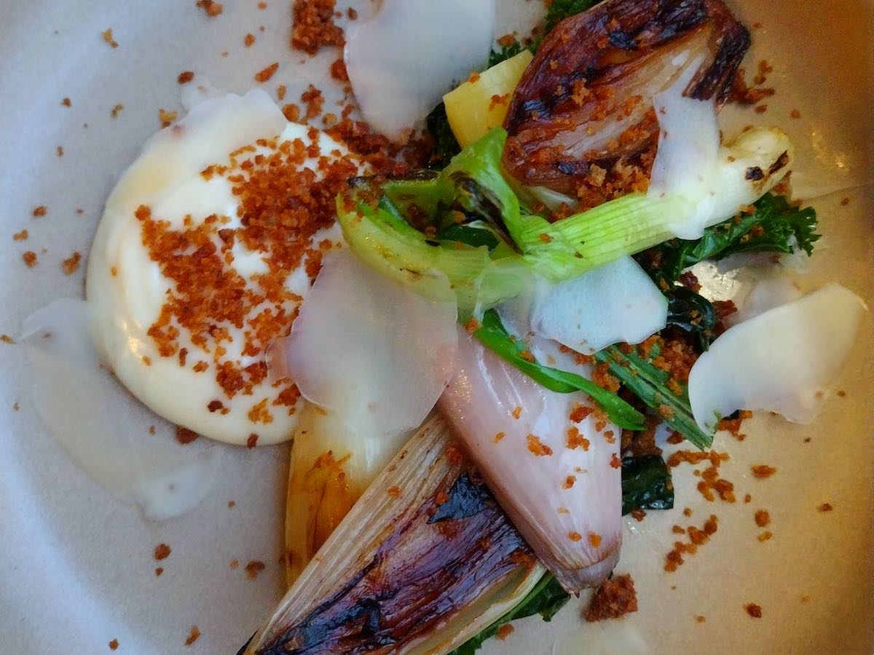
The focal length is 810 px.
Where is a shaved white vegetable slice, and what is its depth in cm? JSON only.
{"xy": [109, 418], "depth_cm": 16.5}
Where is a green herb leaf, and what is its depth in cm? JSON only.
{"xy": [738, 239], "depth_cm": 16.5}
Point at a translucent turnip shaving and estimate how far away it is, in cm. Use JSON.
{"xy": [778, 358], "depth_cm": 16.3}
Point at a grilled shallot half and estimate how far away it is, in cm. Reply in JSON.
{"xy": [542, 458], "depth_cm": 15.0}
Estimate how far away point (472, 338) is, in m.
0.151
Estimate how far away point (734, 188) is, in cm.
15.6
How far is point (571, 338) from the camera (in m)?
0.149
